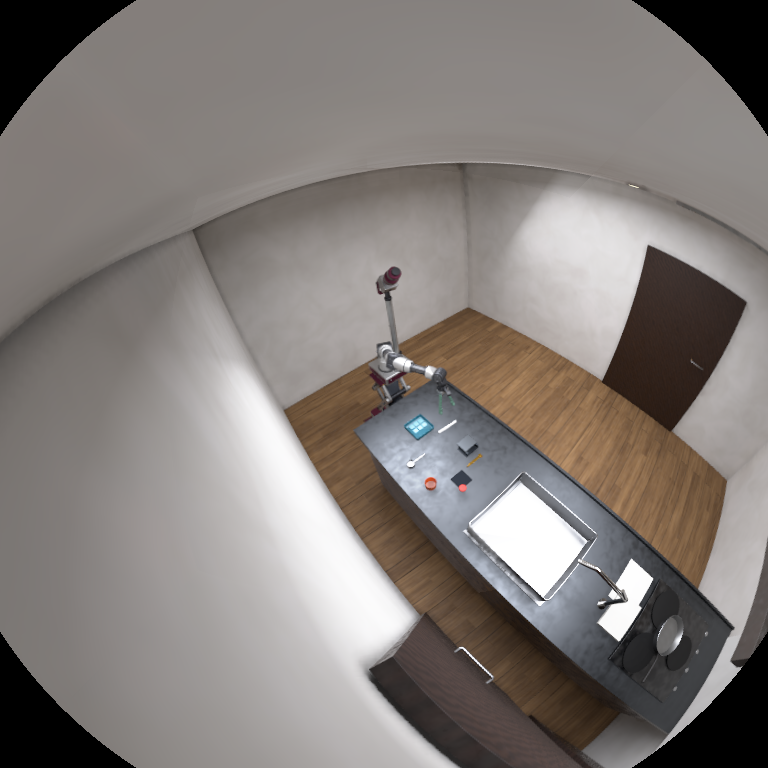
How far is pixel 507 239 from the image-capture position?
128.89 inches

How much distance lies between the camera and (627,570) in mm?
890

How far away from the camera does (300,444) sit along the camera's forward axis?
2940 millimetres

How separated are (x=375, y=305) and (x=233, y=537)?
3583 mm

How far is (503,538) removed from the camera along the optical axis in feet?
4.24

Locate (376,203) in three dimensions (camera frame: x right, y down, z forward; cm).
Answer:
(-8.9, -214.8, 279.5)

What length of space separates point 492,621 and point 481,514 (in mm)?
1252

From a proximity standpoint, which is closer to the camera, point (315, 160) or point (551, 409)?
point (315, 160)

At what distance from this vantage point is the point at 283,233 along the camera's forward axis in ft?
7.97

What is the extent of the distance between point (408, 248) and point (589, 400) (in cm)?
313.8

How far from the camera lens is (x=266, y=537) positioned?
1.198 ft

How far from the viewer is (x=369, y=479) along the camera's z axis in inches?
106.94

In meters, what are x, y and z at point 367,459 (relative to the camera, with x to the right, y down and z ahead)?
(-0.178, 0.815, 2.894)

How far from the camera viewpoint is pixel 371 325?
3.77m

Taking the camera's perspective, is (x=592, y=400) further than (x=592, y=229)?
Yes

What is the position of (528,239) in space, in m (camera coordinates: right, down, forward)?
(1.937, -1.937, 2.990)

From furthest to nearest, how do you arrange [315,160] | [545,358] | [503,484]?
[545,358], [503,484], [315,160]

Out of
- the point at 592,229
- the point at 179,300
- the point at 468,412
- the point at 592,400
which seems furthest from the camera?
the point at 592,400

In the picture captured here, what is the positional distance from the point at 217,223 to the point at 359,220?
62.67 inches

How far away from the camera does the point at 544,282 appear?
10.369ft

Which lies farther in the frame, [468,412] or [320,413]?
[320,413]

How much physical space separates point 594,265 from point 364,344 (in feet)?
10.70

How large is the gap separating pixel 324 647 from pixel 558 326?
4.18 metres
